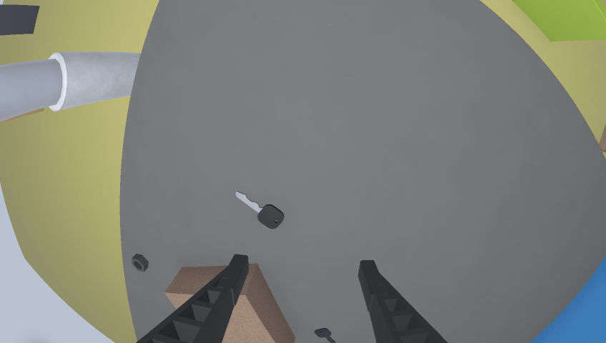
**Question:** how far the key @ (264,212) from gripper fingers
**Answer:** about 11.6 centimeters

**Question:** hmm, the nut... left of my hand or right?
**Answer:** left

**Question:** In which lateral direction, left or right, does the key @ (324,334) sit relative to the gripper?
**Answer:** right

**Question:** My fingers vs the box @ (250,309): how far apart, left to right?
**Answer:** 6.2 centimeters to the left

